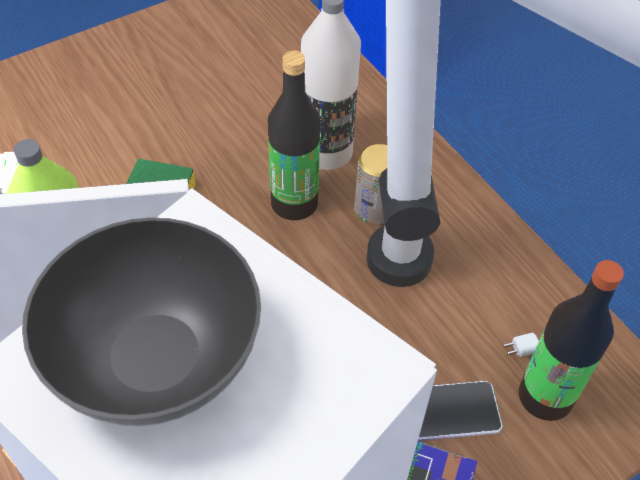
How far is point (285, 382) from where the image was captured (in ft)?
2.08

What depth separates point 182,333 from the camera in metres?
0.65

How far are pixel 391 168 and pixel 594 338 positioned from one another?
329 mm

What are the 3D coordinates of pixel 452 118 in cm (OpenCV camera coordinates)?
(36.4, -33.4, 236.1)

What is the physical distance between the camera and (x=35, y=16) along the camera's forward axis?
8.467ft

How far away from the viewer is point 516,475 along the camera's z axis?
111.4 centimetres

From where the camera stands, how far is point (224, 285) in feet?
2.12

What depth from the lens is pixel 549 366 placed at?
3.501ft

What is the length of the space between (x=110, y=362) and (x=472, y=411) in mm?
650

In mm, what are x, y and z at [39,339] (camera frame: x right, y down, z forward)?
(-196, 69, 599)

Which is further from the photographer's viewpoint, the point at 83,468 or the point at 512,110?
the point at 512,110

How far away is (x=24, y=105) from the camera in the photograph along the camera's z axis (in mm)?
1496

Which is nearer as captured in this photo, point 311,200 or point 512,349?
point 512,349

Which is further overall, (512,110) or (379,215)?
(512,110)

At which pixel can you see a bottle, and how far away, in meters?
(333,81), 1.265 meters

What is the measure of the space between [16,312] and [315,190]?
0.58 m

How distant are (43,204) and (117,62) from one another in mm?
896

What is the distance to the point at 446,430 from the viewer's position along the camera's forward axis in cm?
114.1
